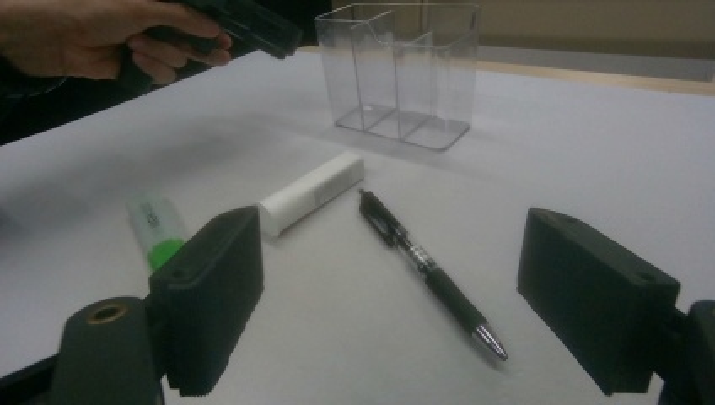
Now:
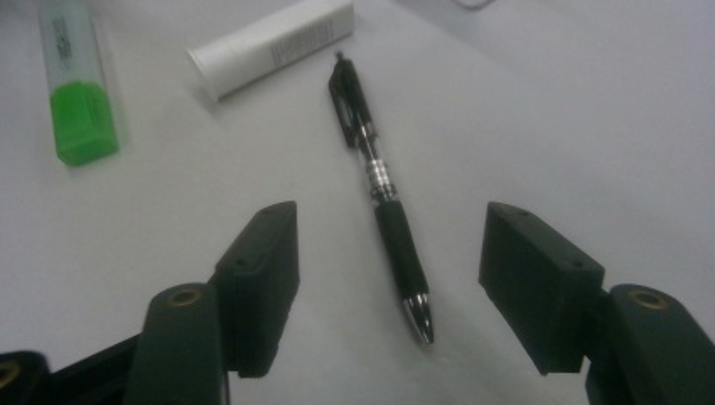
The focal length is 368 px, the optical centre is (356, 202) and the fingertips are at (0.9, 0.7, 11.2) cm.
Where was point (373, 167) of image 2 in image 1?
[413, 252]
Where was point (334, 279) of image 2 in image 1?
[409, 337]
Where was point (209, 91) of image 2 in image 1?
[271, 230]
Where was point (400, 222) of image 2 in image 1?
[448, 280]
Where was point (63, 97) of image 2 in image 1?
[159, 251]
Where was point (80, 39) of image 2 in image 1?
[163, 214]
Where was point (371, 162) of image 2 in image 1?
[410, 249]
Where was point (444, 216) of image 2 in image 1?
[477, 275]
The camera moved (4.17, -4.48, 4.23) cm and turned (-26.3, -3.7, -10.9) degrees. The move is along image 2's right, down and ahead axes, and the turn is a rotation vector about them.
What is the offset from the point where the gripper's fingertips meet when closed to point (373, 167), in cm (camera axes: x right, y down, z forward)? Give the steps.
In image 1: (413, 252)
Lens distortion: small
With the camera's turn undone = (413, 252) rotated by (26.3, 3.7, 10.9) degrees = (446, 92)
Parallax in y = 92 − 167 = -75 px
Pixels from centre = 92 − 202 = -110 px
Depth = (focal length × move down − pixels from centre × move ahead) / parallax = (368 × (-4.48) − (-110) × 4.23) / (-75) = (-1648.64 − (-465.3)) / (-75) = -1183.34 / (-75) = 15.8 cm
Right of the camera = (x − centre x) × depth / focal length = (373 − 356) × 15.8 / 368 = 0.7 cm
Down from the camera = (y − centre y) × depth / focal length = (167 − 202) × 15.8 / 368 = -1.5 cm
From the fingertips = (right, down, depth) − fingertips = (0.7, -1.5, 15.8) − (0.9, 0.7, 11.2) = (-0.2, -2.2, 4.6) cm
Between the fingers? no
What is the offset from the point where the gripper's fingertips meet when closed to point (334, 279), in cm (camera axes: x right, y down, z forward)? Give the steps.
In image 1: (409, 337)
Lens distortion: small
With the camera's turn undone = (409, 337) rotated by (26.3, 3.7, 10.9) degrees = (420, 173)
Parallax in y = 173 − 279 = -106 px
Pixels from centre = 173 − 202 = -29 px
Depth = (focal length × move down − pixels from centre × move ahead) / parallax = (368 × (-4.48) − (-29) × 4.23) / (-106) = (-1648.64 − (-122.67)) / (-106) = -1525.97 / (-106) = 14.4 cm
Right of the camera = (x − centre x) × depth / focal length = (334 − 356) × 14.4 / 368 = -0.9 cm
Down from the camera = (y − centre y) × depth / focal length = (279 − 202) × 14.4 / 368 = 3.0 cm
From the fingertips = (right, down, depth) − fingertips = (-0.9, 3.0, 14.4) − (0.9, 0.7, 11.2) = (-1.8, 2.3, 3.2) cm
Between the fingers? no
